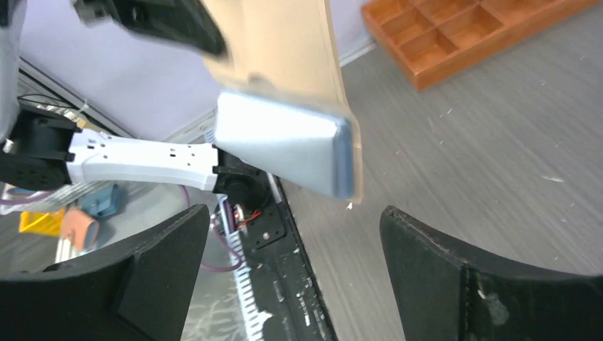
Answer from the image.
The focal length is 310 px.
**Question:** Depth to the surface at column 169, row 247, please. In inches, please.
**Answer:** 4.2 in

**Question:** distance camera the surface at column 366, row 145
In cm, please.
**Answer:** 57.0 cm

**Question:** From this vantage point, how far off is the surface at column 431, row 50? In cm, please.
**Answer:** 61.2 cm

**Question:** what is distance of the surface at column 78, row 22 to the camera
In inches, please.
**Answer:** 21.6 in

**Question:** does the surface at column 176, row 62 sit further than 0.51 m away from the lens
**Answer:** yes

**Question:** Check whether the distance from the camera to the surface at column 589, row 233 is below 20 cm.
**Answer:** no

